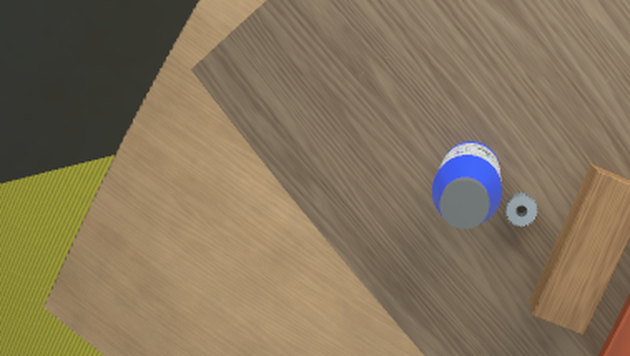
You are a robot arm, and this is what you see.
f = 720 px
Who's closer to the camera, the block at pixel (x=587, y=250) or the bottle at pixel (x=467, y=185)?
The nearer to the camera, of the block at pixel (x=587, y=250) and the bottle at pixel (x=467, y=185), is the bottle.
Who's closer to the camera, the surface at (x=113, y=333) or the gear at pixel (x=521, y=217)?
The nearer to the camera, of the surface at (x=113, y=333) and the gear at pixel (x=521, y=217), is the gear at pixel (x=521, y=217).
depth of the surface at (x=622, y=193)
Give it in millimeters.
Relative to the camera, the surface at (x=622, y=193) sits at a depth of 505 mm.
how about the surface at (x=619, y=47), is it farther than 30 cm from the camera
Yes.
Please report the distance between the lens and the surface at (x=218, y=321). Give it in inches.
Relative to the camera, the surface at (x=218, y=321) sits at a depth of 25.4 in.
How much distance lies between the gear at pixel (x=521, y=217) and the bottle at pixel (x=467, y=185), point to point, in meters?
A straight line from the gear at pixel (x=521, y=217) to the bottle at pixel (x=467, y=185) would be 0.145 m long.
